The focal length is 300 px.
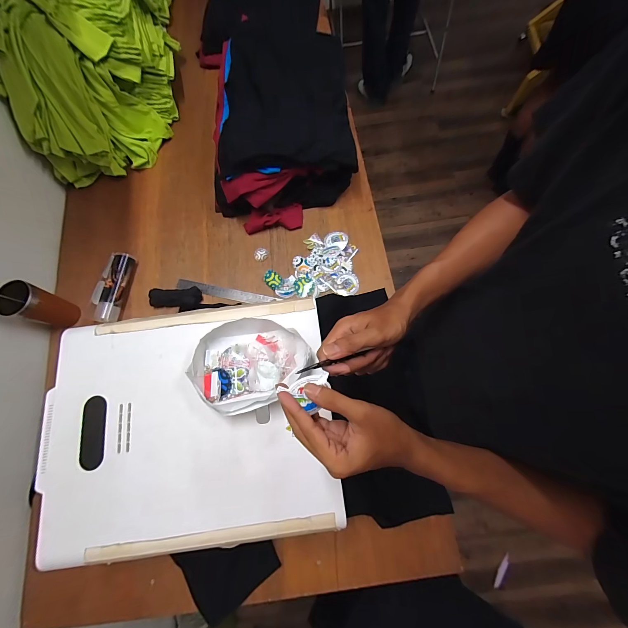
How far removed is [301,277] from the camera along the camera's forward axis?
769 millimetres

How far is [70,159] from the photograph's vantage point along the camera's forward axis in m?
0.832

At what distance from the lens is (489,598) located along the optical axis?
117.8cm

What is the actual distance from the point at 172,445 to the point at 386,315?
0.438 m

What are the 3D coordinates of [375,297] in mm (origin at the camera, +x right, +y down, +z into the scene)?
(155, -41, 744)

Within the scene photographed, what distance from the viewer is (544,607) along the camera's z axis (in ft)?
3.836

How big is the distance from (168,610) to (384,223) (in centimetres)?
168.5

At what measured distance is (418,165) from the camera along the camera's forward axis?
1.798 meters

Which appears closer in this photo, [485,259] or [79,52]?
[485,259]

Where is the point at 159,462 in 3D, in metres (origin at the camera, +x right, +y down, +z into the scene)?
(-0.268, 0.258, 0.512)

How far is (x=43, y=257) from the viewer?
89.0cm

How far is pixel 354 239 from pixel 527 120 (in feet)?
4.537

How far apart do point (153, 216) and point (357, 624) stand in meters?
1.275

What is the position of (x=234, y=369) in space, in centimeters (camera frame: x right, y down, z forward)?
(-14.2, 9.9, 53.0)

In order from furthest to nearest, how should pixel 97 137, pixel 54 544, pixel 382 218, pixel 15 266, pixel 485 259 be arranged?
pixel 382 218
pixel 15 266
pixel 97 137
pixel 54 544
pixel 485 259

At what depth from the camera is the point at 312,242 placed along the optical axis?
0.797m

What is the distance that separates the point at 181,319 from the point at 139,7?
94.1cm

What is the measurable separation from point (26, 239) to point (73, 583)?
34.73 inches

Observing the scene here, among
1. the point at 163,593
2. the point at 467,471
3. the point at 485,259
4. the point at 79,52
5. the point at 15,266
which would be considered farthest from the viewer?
the point at 15,266

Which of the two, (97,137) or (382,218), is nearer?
(97,137)

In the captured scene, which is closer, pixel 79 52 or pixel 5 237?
pixel 79 52

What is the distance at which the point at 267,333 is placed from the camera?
56.2cm

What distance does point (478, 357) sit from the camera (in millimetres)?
363
